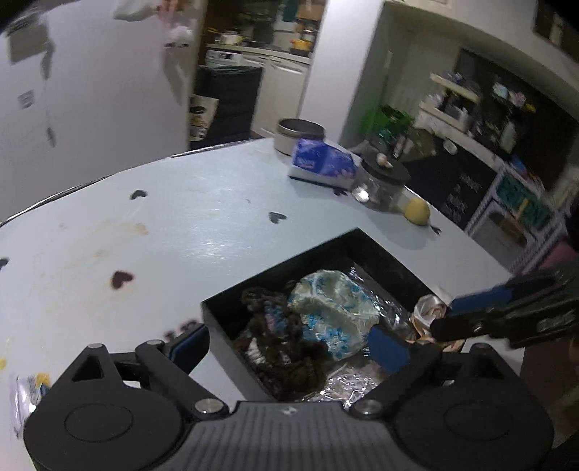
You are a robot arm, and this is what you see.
nearer to lens (the spot at (435, 132) / the spot at (250, 221)): The spot at (250, 221).
distance from the spot at (435, 132) to the spot at (326, 306): 1.57m.
spatial distance the spot at (378, 96) to the spot at (462, 116): 0.64m.
camera range to the spot at (378, 96): 1.54m.
the spot at (490, 170) vs the spot at (326, 306) nearer: The spot at (326, 306).
the spot at (462, 116) camera distance: 1.12m.
camera depth of the spot at (325, 414): 0.06m.
